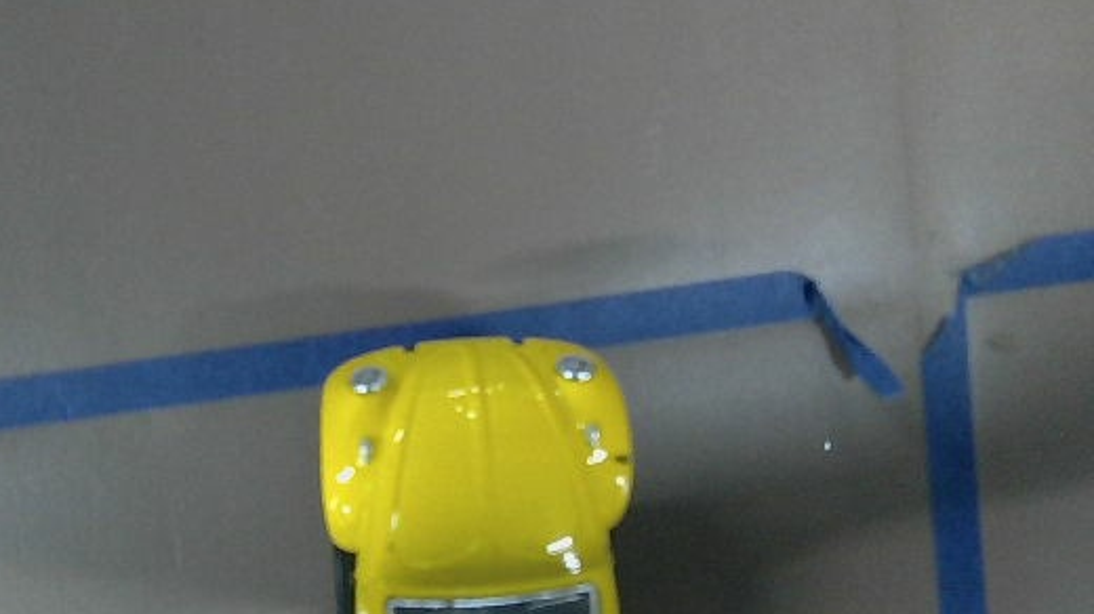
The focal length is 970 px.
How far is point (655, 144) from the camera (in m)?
0.193
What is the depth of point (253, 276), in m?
0.194
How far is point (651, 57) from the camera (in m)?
0.191
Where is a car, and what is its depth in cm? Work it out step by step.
Location: (478, 465)
Endpoints: (352, 605), (617, 600)
Span in pixels = √((617 − 352)² + (605 − 600)²) = 265 px
Real span ≈ 3.8 cm
Distance = focal length × real span / span in pixels = 970 × 3.8 / 265 = 13.9 cm
